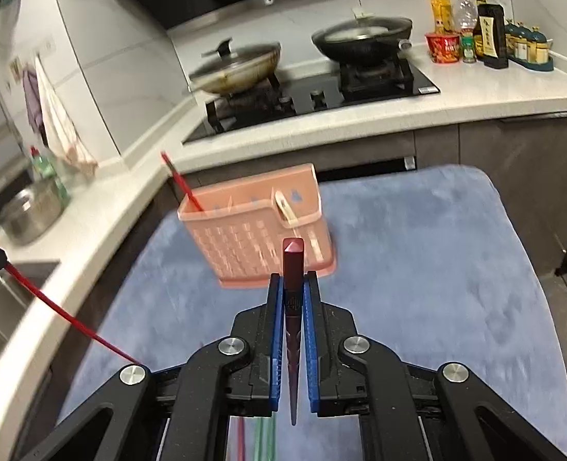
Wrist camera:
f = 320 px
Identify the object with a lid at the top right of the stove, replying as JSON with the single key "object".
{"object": "black pan"}
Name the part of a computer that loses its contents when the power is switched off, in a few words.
RAM, the main memory
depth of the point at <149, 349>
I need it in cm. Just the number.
43.6
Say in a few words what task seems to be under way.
Sorting chopsticks into a holder
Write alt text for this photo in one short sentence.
A gripper holds a dark red stick upright in a kitchen, near a pink container on a blue-grey surface.
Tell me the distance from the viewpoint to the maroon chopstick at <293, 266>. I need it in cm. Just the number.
10.2
